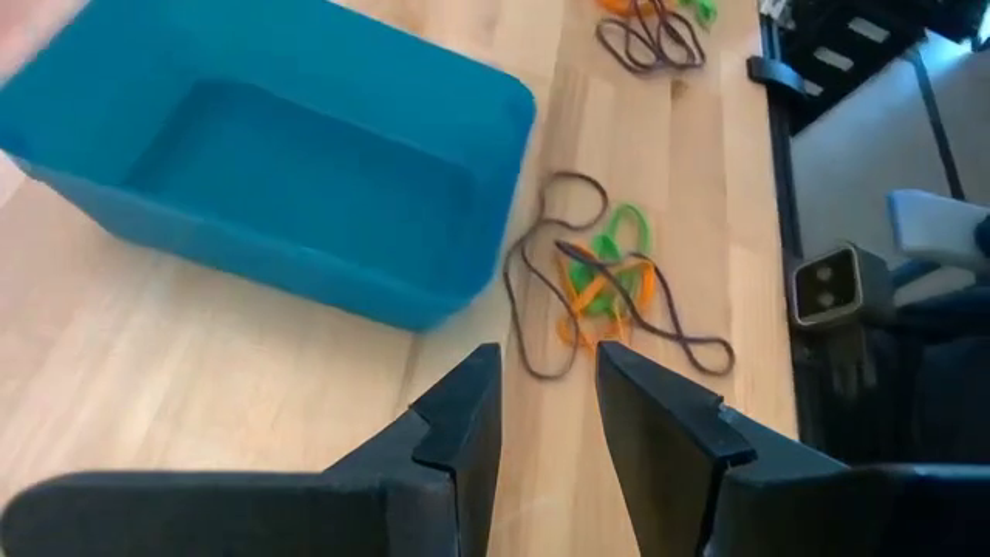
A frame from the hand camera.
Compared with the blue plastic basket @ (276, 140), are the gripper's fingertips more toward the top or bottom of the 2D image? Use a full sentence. The gripper's fingertips are nearer the bottom of the 2D image than the blue plastic basket @ (276, 140).
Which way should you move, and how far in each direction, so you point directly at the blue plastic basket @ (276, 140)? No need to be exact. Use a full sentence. The in-plane displacement between the gripper axis and the blue plastic basket amounts to 0.13 m to the left and 0.04 m up.
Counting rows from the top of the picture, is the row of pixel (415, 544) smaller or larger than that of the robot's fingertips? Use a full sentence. The row number is larger for pixel (415, 544).
